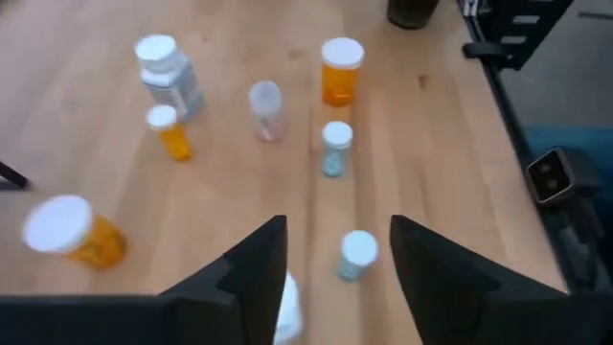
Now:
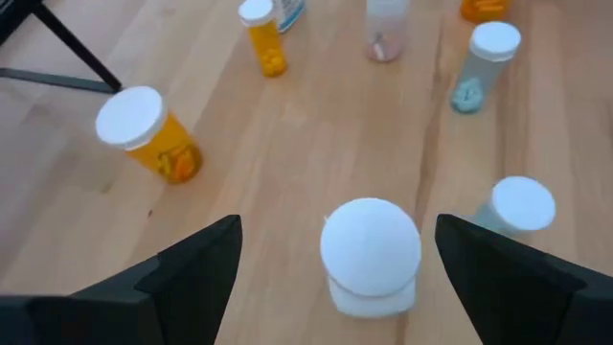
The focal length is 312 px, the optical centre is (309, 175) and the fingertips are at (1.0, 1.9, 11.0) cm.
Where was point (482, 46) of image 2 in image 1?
[330, 140]
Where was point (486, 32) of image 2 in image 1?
[331, 128]
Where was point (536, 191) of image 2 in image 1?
[367, 239]
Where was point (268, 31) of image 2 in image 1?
[175, 133]
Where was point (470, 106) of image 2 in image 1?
[335, 173]
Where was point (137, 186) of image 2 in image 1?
[63, 277]
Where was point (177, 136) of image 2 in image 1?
[104, 230]
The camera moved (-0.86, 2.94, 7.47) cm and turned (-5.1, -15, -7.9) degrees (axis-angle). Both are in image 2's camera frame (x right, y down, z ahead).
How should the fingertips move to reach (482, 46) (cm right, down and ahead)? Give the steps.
In image 1: (330, 140)
Lens distortion: small
With the camera's turn undone = (330, 140) rotated by (5.1, 15, 7.9) degrees = (423, 118)
Disparity in y = 118 - 46 = 72 px
Pixels from centre = 118 - 175 = -57 px
Depth = (focal length · move down - pixels from centre · move ahead) / disparity = (312 · 2.94 - (-57) · 7.47) / 72 = (917.28 - (-425.79)) / 72 = 1343.07 / 72 = 18.7 cm
Right of the camera ≈ 10.6 cm
Down from the camera ≈ -7.8 cm
From the fingertips = (right, down, depth) - fingertips = (10.6, -7.8, 18.7) - (1.0, 1.9, 11.0) = (9.6, -9.7, 7.7) cm
Between the fingers? no
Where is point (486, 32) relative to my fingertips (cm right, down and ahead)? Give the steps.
In image 1: (331, 128)
Lens distortion: small
With the camera's turn undone = (331, 128) rotated by (5.1, 15, 7.9) degrees = (427, 105)
Disparity in y = 105 - 32 = 73 px
Pixels from centre = 105 - 175 = -70 px
Depth = (focal length · move down - pixels from centre · move ahead) / disparity = (312 · 2.94 - (-70) · 7.47) / 73 = (917.28 - (-522.9)) / 73 = 1440.18 / 73 = 19.7 cm
Right of the camera ≈ 11.4 cm
Down from the camera ≈ -9.2 cm
From the fingertips = (right, down, depth) - fingertips = (11.4, -9.2, 19.7) - (1.0, 1.9, 11.0) = (10.4, -11.1, 8.7) cm
Between the fingers? no
